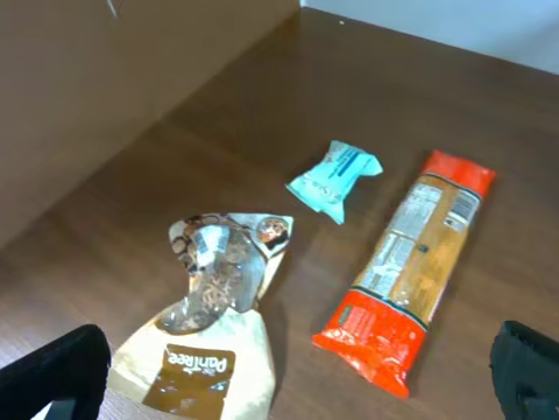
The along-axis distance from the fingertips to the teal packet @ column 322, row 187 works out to 0.348 m.
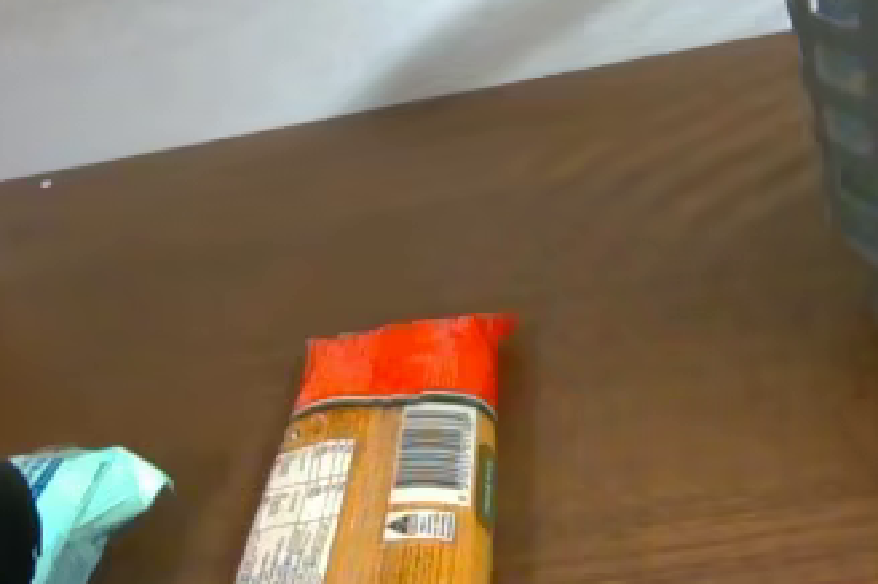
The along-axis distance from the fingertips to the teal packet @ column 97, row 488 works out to 0.166 m.
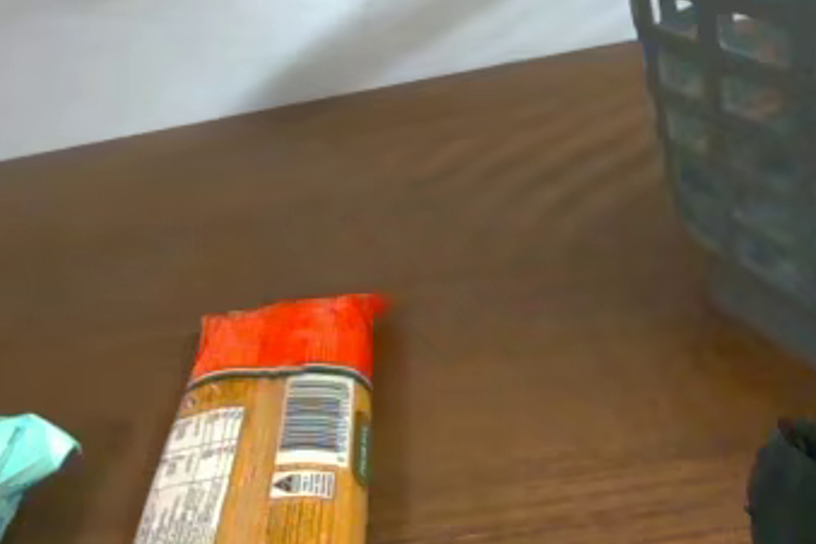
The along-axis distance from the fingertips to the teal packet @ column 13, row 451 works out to 0.166 m.
